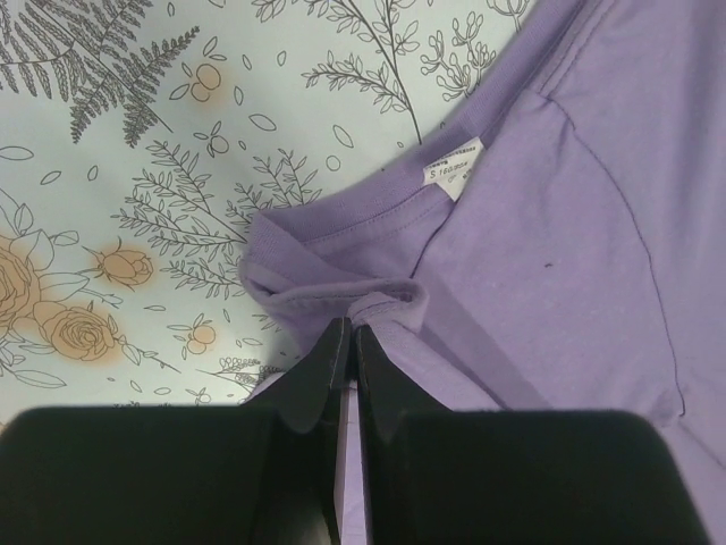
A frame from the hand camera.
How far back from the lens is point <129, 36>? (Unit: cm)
15.2cm

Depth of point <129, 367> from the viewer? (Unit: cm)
20.4cm

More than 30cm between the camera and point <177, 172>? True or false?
False

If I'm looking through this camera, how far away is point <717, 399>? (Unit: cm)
28.9cm

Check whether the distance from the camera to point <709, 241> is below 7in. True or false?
False

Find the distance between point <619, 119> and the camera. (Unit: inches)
7.5in

